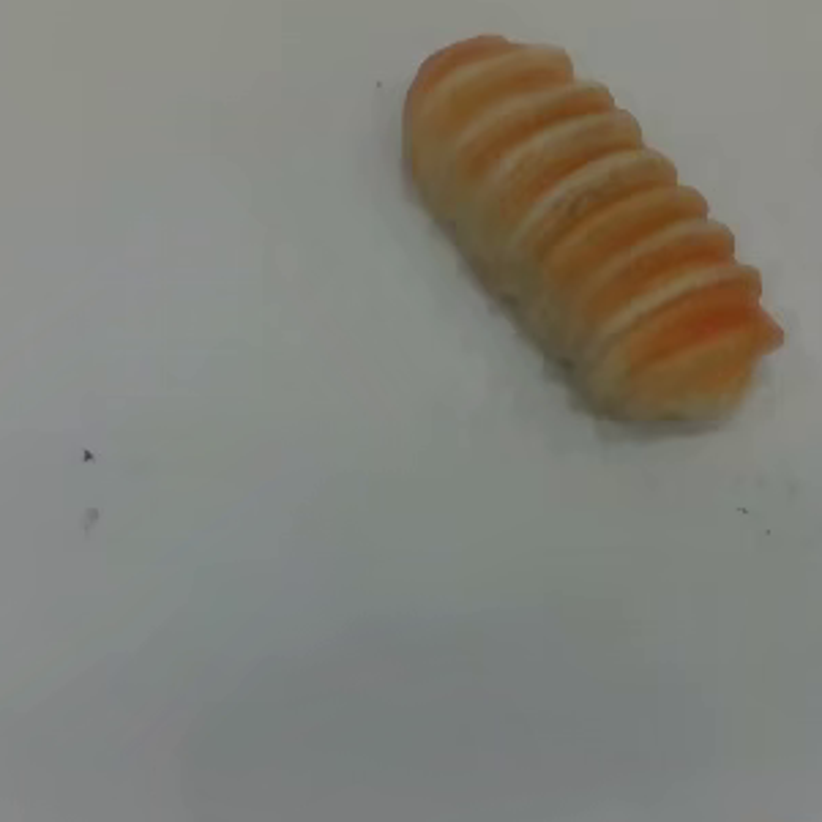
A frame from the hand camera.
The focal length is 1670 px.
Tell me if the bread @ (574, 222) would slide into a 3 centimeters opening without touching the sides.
nope

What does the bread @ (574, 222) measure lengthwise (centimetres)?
13.7 centimeters

